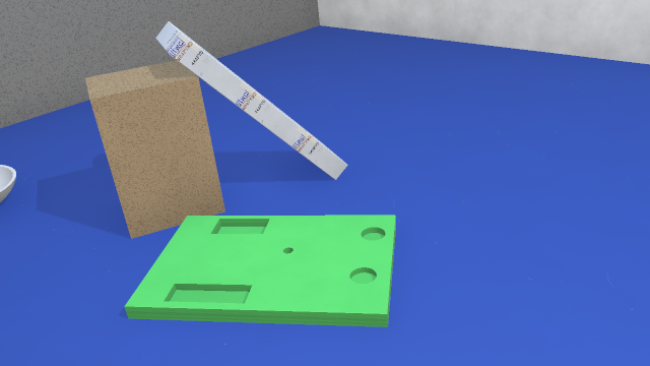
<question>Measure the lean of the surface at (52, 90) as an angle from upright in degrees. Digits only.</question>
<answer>0</answer>
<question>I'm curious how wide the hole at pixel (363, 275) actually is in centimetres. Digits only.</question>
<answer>1.7</answer>
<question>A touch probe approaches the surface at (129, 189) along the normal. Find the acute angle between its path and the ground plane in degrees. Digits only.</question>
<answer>0</answer>
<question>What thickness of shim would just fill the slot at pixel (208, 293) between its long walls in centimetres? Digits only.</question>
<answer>1.8</answer>
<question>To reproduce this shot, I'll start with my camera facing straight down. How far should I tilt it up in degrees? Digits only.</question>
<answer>63</answer>
